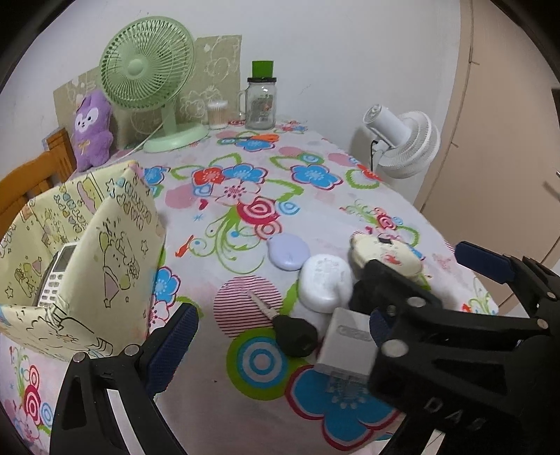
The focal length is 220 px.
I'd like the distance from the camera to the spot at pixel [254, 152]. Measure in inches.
approximately 14.9 in
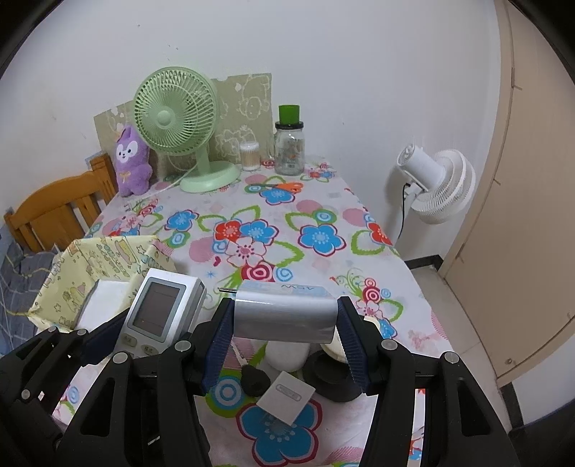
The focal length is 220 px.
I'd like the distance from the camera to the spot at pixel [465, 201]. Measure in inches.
approximately 19.5 in
